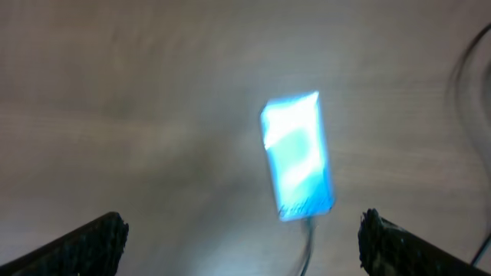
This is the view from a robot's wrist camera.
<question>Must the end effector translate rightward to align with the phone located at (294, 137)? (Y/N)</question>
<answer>Y</answer>
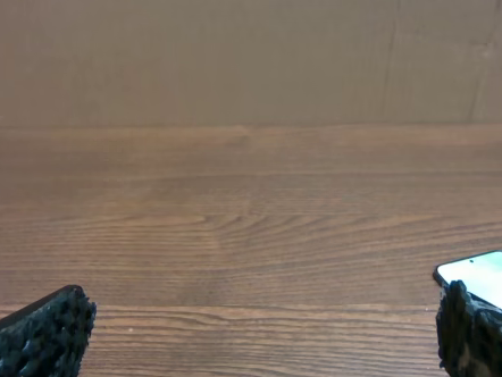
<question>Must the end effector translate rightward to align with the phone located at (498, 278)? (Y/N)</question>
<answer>Y</answer>
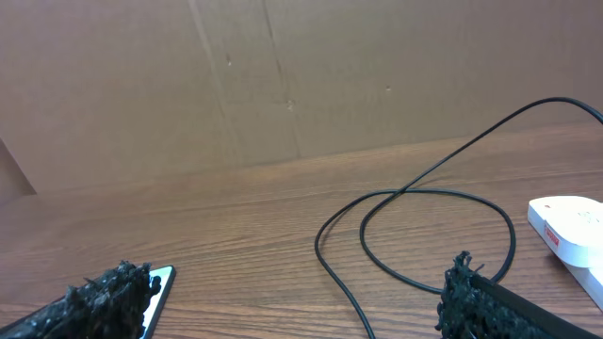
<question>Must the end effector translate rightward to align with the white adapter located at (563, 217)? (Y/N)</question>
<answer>Y</answer>
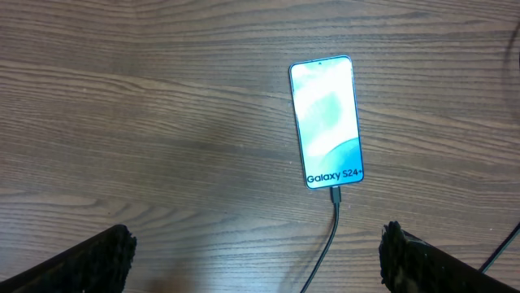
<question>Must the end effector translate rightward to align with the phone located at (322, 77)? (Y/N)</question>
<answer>Y</answer>
